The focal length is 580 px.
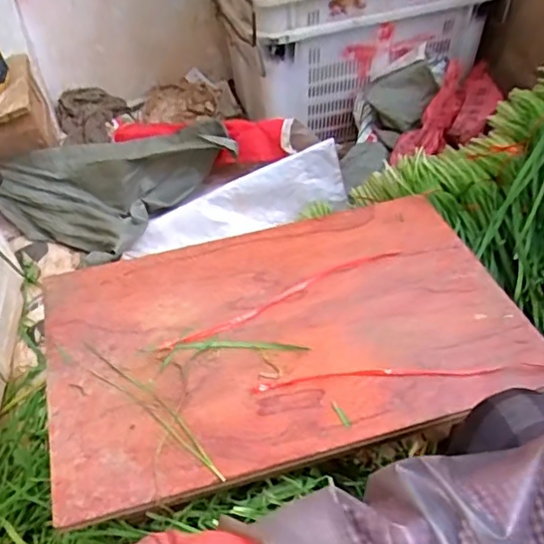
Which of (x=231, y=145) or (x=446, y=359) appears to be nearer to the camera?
(x=446, y=359)

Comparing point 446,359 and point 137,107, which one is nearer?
point 446,359

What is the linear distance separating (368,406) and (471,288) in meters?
0.24

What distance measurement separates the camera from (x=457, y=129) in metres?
1.45

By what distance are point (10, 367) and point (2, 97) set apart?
0.69 metres

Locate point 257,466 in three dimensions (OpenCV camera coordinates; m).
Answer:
(-0.016, 0.206, 0.608)

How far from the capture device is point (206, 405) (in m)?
0.66

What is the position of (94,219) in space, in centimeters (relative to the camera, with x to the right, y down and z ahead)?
(-42.9, -12.7, 141.0)

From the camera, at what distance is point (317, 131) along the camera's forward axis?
64.79 inches

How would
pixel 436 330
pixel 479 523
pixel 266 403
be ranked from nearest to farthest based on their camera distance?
1. pixel 479 523
2. pixel 266 403
3. pixel 436 330

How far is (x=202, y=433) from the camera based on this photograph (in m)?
0.64

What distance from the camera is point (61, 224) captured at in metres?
1.44

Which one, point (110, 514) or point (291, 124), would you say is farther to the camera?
point (291, 124)

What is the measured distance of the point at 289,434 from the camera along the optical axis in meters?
0.63

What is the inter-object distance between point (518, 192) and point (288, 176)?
1.836 ft

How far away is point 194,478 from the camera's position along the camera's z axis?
597 mm

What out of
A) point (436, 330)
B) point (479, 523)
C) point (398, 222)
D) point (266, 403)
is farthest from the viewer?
point (398, 222)

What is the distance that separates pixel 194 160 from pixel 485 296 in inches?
35.56

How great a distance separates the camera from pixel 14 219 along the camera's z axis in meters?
1.48

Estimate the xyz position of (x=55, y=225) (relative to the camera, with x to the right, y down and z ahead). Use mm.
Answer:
(-538, -116, 1441)

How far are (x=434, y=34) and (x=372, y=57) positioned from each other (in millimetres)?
166

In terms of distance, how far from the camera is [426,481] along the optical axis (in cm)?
32.8

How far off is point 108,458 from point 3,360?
0.65 m
